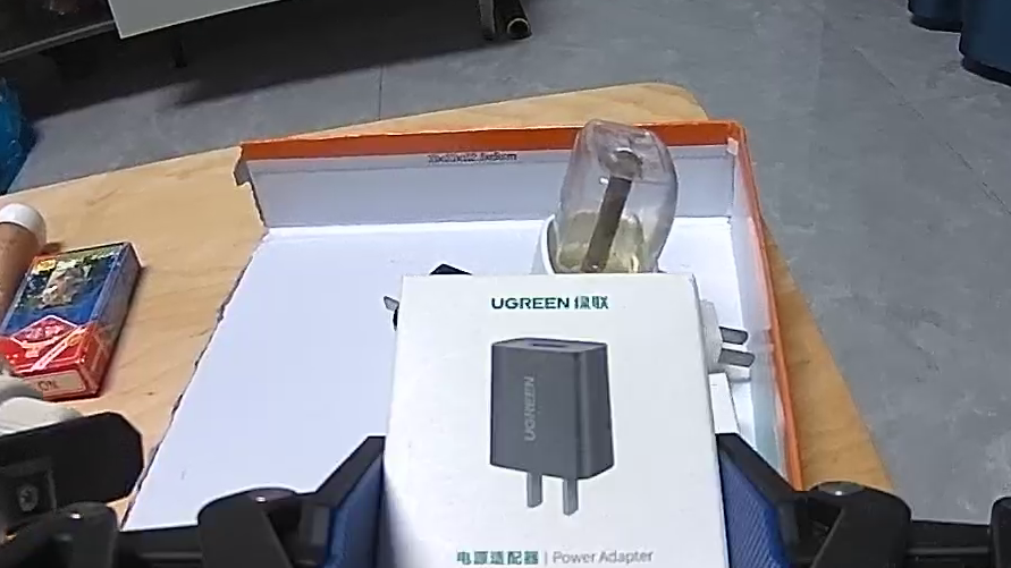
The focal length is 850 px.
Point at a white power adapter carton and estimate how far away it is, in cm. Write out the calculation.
Position in the image: (554, 457)
Opposite edges: (385, 480), (718, 478)
Size in the image = sqrt((718 - 385)**2 + (480 - 478)**2) = 333 px
Real size ~ 5.1 cm
Distance from the camera = focal length * real size / size in the image = 850 * 5.1 / 333 = 13.0 cm
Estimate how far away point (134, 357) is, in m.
0.341
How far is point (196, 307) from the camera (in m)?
0.362
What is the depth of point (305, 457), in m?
0.288
